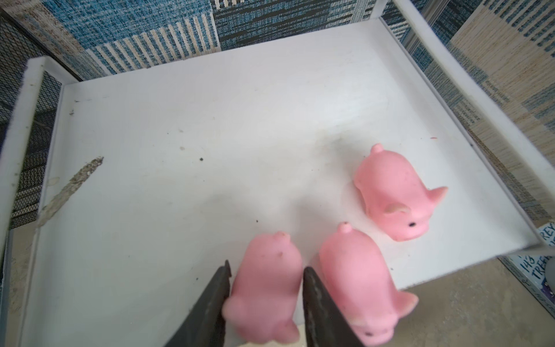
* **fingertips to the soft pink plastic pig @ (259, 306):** 1.7 cm.
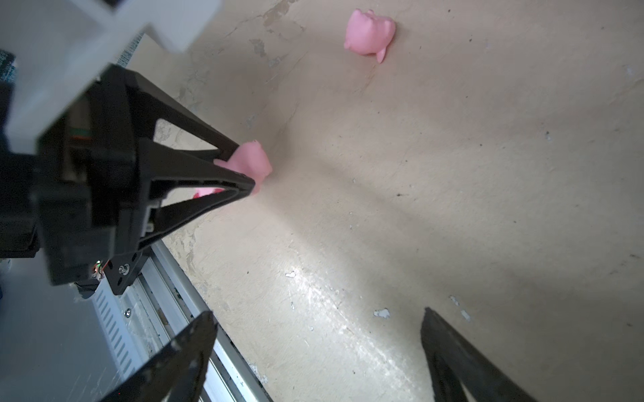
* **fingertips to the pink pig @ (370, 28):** 19.7 cm.
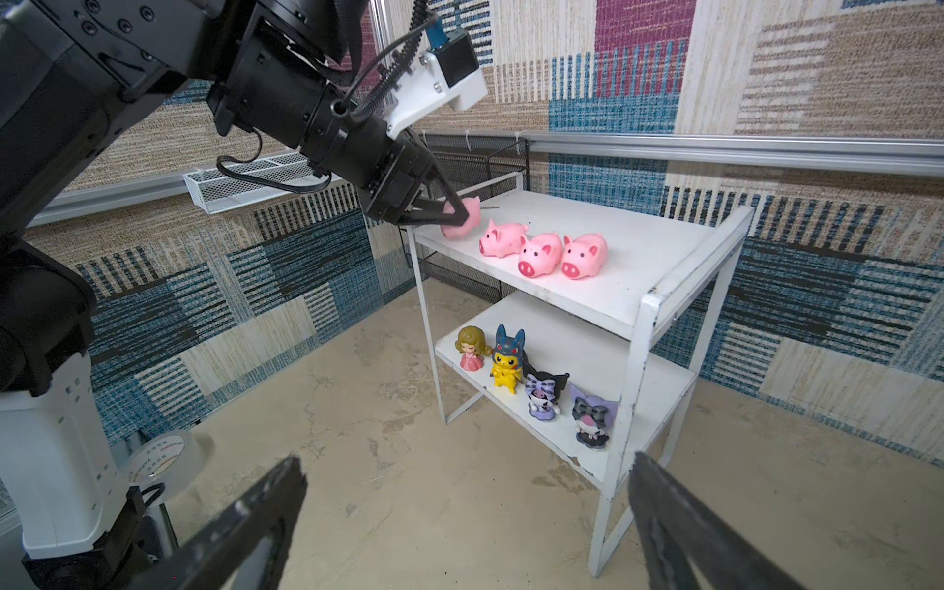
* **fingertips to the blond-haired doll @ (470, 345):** 34.0 cm.
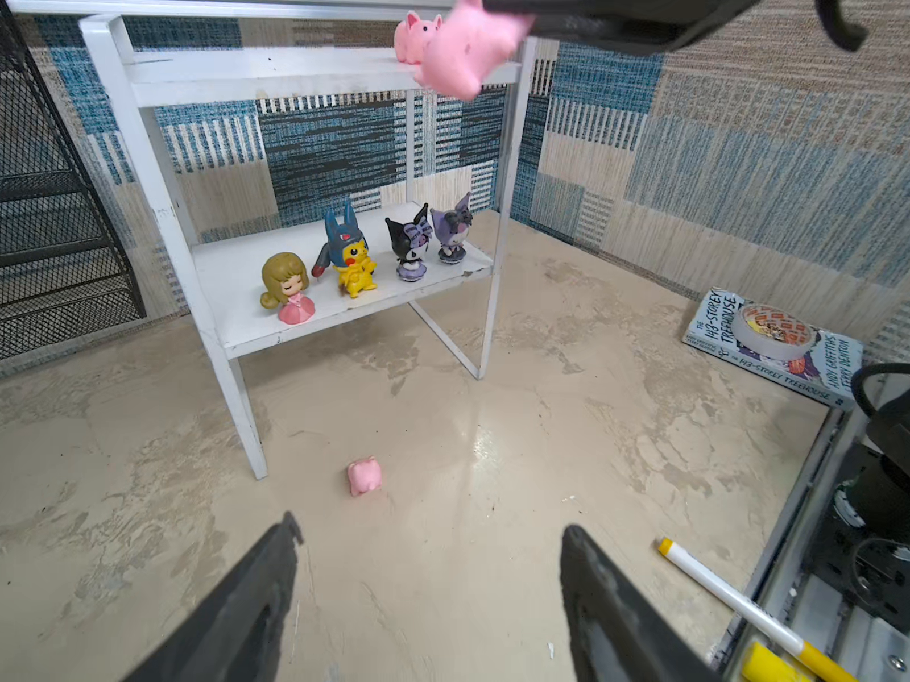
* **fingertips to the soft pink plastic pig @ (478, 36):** 16.6 cm.
